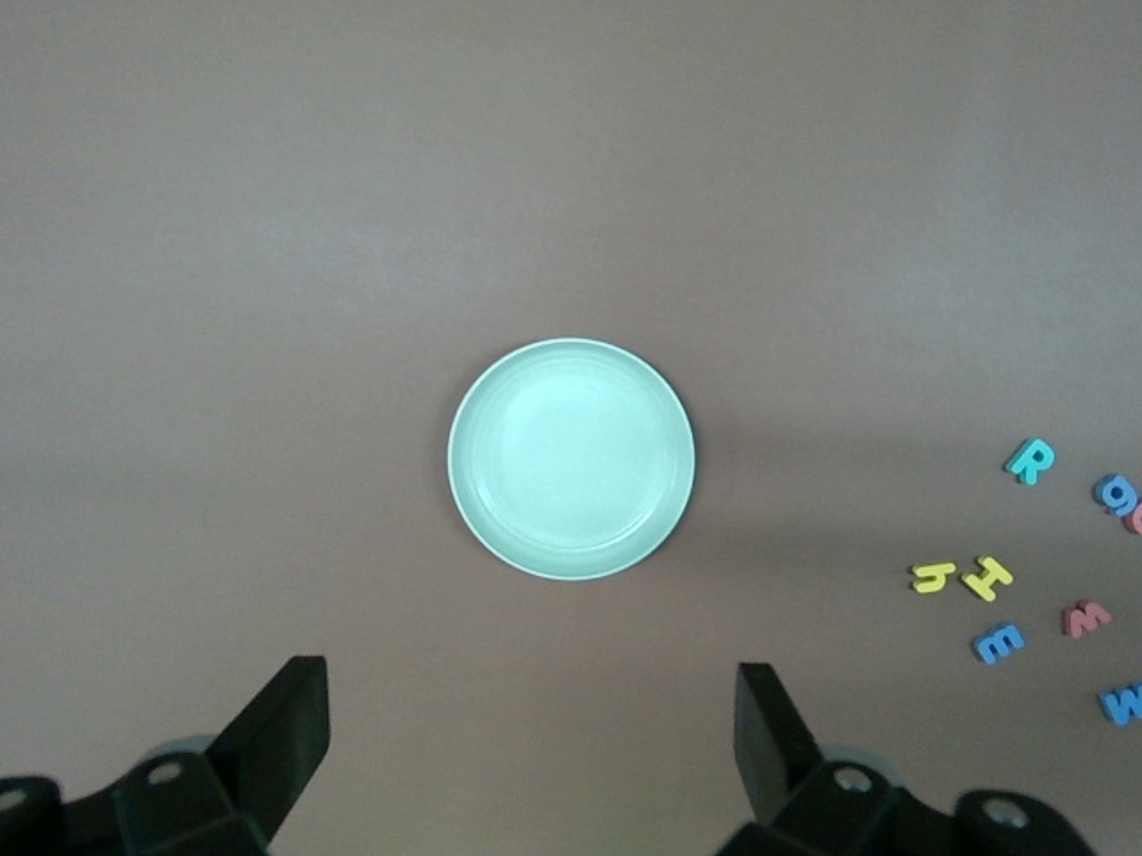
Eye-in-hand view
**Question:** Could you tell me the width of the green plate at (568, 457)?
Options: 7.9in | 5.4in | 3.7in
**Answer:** 7.9in

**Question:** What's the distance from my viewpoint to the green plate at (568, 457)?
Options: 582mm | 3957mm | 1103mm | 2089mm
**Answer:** 582mm

